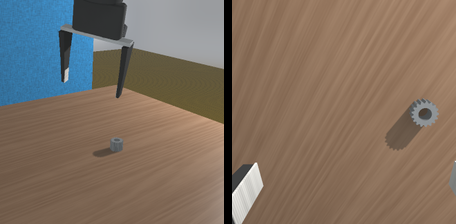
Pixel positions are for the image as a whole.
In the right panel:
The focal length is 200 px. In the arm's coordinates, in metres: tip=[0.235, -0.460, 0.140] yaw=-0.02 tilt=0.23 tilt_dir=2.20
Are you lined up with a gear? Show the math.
Gear: pixel (426, 117)
Spot straight below the gripper: (370, 118)
Offset right in the picture ~ 0.060 m
Offset up in the picture ~ 0.005 m
Picture right, in the arm's axes = (cos(yaw), sin(yaw)) = (cos(-0.02), sin(-0.02)) = (1.000, -0.020)
Picture up, in the arm's axes = (-sin(yaw), cos(yaw)) = (0.020, 1.000)
Move = offset right * picture right + offset up * picture up = 0.060 * (1.000, -0.020) + 0.005 * (0.020, 1.000) = (0.060, 0.004) m
New position = tip + move = (0.235, -0.460) + (0.060, 0.004) = (0.295, -0.456) m
Length of the move = sqrt(0.060**2 + 0.004**2) = 0.060 m
Lined up (within 0.02 m)? 0.060 >= 0.02, so no
